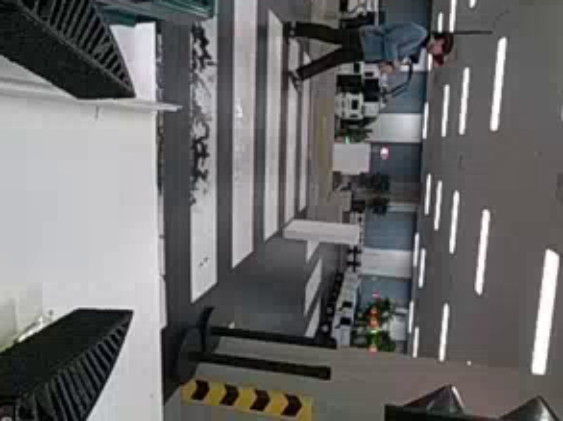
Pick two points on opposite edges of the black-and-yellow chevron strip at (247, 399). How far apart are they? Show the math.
Real size: about 77.7 cm
Endpoints: (183, 389), (312, 410)
Size in the image = sqrt((312 - 183)^2 + (410 - 389)^2) = 131 px
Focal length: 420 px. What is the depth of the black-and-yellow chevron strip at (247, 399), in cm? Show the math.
Distance = focal length * real size / size in the image = 420 * 77.7 / 131 = 249.1 cm
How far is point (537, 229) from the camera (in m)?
4.147
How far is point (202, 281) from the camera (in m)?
2.745
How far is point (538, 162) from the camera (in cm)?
422.8
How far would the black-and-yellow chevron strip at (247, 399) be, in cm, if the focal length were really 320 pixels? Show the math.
Distance = focal length * real size / size in the image = 320 * 77.7 / 131 = 189.8 cm
